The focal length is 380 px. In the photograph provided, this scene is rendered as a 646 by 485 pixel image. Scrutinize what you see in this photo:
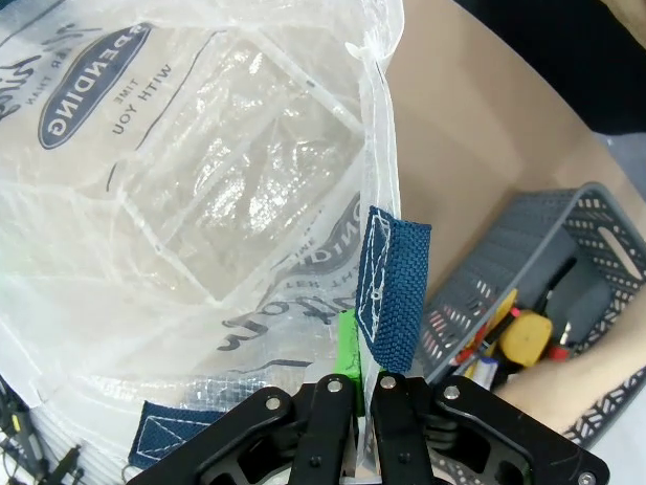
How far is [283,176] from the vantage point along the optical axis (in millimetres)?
371

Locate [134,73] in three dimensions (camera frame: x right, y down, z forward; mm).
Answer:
(-195, -176, 335)

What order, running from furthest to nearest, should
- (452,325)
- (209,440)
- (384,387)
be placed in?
(452,325)
(384,387)
(209,440)

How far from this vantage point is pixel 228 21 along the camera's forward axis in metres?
0.337

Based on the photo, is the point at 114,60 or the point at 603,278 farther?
the point at 603,278

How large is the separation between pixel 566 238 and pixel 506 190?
0.104 metres

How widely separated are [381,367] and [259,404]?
3.9cm

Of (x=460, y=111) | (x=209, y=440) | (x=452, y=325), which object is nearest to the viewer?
(x=209, y=440)

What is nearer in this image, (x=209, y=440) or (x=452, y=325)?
(x=209, y=440)

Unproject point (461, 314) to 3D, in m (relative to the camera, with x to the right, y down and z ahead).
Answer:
(0.121, 0.063, 0.314)

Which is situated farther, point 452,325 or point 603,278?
point 603,278

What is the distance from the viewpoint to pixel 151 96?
34.7 cm

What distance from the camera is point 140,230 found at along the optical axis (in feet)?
1.192

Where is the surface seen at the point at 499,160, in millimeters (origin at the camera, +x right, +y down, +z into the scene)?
(191, -89, 375)

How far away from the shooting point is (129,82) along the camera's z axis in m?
0.335

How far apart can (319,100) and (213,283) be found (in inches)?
8.42

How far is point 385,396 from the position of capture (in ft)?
0.318

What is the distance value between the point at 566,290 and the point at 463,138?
22.7 centimetres

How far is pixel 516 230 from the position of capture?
0.322 metres

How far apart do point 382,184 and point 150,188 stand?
311 millimetres

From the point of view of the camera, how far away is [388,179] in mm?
126

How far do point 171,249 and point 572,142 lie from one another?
0.465 metres

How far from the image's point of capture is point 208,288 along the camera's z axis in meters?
0.380
